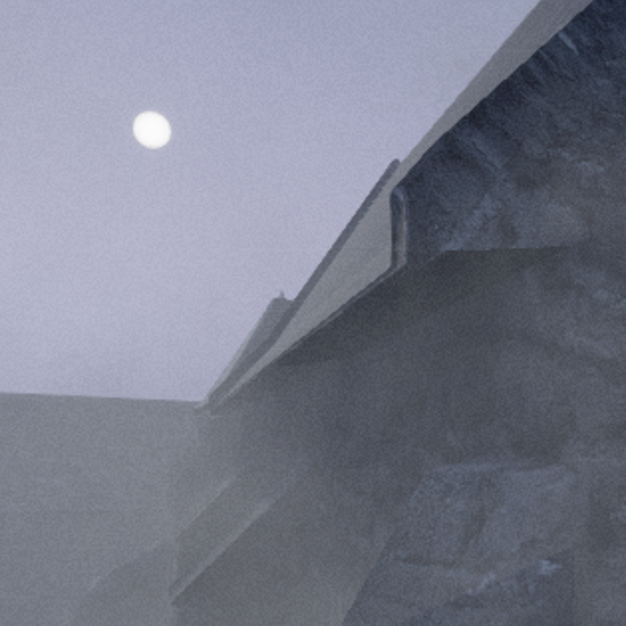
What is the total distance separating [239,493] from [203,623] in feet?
14.5

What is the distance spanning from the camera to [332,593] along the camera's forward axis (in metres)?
5.07

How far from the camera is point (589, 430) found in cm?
215

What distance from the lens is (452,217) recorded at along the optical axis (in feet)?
7.20

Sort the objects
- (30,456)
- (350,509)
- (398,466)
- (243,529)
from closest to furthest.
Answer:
1. (398,466)
2. (350,509)
3. (243,529)
4. (30,456)

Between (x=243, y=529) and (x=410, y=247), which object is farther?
(x=243, y=529)

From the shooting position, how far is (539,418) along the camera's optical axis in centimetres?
239

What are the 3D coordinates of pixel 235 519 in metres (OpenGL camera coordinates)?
(-1.12, -3.22, -10.09)

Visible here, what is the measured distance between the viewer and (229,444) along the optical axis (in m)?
14.0

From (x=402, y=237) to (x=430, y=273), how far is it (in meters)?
0.18

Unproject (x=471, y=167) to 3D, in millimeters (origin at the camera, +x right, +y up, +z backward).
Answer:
(584, 521, -2252)

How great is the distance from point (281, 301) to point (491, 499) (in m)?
25.3

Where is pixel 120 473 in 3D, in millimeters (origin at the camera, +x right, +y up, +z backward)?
(-10172, -8955, -37142)

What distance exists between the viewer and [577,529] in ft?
6.10

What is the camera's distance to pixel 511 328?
2.68m

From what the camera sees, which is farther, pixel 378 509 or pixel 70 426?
pixel 70 426

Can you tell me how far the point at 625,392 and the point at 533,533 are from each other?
68cm

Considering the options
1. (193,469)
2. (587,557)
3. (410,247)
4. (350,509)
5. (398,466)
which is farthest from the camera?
(193,469)

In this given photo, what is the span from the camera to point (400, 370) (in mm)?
4024

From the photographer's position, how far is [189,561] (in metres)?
9.88

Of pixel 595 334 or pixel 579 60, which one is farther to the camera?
pixel 579 60

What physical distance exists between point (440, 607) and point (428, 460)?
1.59 m

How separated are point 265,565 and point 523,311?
428 centimetres
